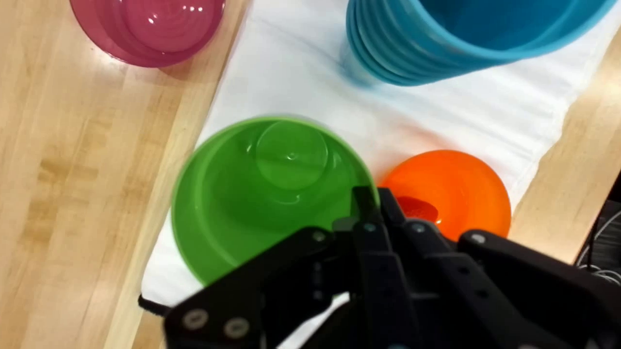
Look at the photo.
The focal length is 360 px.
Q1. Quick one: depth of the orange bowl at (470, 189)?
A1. About 32.6 cm from the camera.

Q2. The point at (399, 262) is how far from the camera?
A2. 9.9 cm from the camera.

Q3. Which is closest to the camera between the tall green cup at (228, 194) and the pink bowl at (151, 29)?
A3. That would be the tall green cup.

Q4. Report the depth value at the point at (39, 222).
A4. 34.9 cm from the camera.

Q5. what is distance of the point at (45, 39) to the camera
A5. Its depth is about 32.5 cm.

